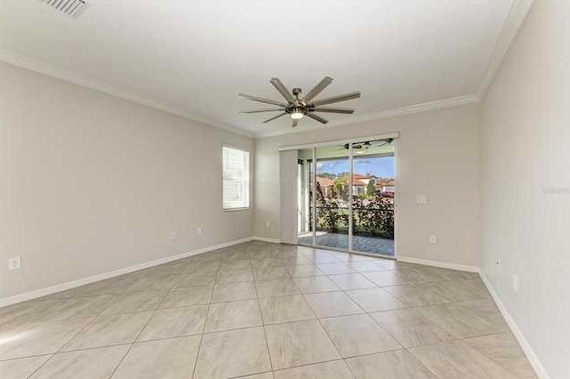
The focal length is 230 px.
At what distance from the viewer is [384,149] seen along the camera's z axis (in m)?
4.44

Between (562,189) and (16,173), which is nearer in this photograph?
(562,189)

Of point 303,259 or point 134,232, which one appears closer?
point 134,232

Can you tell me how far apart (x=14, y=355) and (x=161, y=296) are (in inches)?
45.8

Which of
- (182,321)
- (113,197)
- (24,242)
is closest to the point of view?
(182,321)

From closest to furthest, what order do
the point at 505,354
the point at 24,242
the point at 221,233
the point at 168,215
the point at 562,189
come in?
the point at 562,189 < the point at 505,354 < the point at 24,242 < the point at 168,215 < the point at 221,233

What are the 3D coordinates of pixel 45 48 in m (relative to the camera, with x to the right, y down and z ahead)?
(-2.49, -1.47, 2.46)

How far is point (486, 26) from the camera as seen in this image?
210 centimetres

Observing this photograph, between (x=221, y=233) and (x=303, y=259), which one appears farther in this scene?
(x=221, y=233)

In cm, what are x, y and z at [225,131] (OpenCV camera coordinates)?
(-132, -128, 521)

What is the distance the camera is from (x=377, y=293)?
9.30ft

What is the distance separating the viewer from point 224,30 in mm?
2141

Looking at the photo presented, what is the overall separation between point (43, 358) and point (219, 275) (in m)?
1.92

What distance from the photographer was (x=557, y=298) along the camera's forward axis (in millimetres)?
1371

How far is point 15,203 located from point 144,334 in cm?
213

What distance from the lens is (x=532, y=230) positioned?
1.70 meters

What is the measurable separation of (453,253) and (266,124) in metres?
4.11

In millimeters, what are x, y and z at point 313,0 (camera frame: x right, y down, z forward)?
(215, -1456, 1818)

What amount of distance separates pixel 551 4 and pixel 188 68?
10.2 ft

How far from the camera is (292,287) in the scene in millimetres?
3030

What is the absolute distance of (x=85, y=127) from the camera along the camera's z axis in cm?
313

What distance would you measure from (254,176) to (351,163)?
247 centimetres

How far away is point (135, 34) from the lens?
222 centimetres
